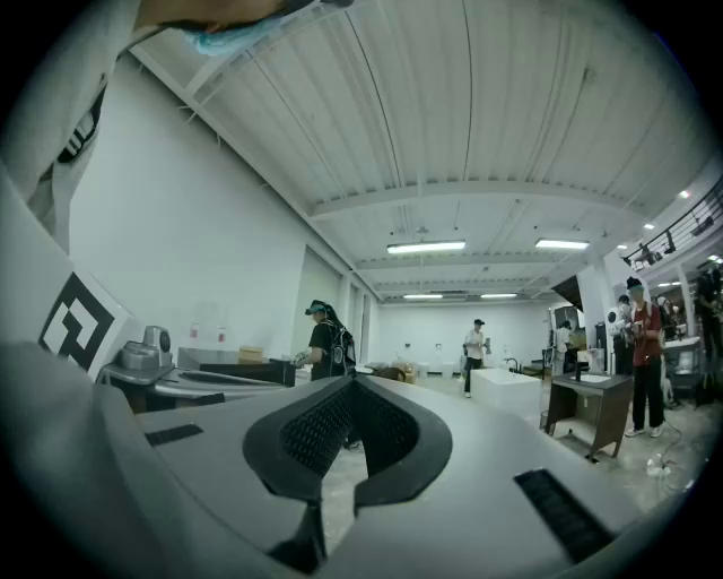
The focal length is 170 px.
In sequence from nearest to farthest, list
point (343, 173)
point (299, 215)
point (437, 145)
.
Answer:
point (437, 145), point (343, 173), point (299, 215)

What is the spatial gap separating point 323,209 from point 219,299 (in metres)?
1.526

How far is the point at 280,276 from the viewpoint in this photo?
1.850 m

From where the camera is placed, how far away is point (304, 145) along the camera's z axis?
4.224ft

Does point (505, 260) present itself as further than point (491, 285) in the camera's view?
No

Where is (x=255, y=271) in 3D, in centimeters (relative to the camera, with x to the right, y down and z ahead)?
(-100.0, -18.1, 152.3)

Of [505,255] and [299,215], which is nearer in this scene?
[299,215]

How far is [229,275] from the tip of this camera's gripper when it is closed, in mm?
1593

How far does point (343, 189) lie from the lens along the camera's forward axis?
6.027 ft

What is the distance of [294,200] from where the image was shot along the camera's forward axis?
1782 millimetres

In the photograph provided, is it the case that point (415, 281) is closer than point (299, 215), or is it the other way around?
point (299, 215)

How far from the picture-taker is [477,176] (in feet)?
4.596

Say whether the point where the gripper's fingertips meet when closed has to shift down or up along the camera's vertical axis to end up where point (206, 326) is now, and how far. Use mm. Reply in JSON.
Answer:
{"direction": "down", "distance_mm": 184}

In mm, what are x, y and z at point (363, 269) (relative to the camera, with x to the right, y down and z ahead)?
(92, -442, 3615)

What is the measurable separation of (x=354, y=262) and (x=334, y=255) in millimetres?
561

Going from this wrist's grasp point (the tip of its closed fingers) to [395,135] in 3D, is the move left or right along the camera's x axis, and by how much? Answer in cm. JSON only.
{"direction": "right", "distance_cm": 32.9}

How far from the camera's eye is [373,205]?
1.794 m

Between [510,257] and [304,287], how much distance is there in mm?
3687

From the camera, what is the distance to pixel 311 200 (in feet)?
6.634

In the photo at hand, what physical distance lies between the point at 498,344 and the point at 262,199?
6.024 meters

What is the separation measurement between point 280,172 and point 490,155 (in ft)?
6.947

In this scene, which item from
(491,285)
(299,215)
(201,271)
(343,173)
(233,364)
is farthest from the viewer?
(491,285)

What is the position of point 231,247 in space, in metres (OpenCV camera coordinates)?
(-1.098, -0.374, 1.257)

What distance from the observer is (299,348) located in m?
2.235

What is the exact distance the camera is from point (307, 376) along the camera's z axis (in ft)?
5.118

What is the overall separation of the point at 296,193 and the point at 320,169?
42.6cm

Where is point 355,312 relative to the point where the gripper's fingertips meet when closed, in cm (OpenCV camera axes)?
(-8.3, 50.7, 420.8)
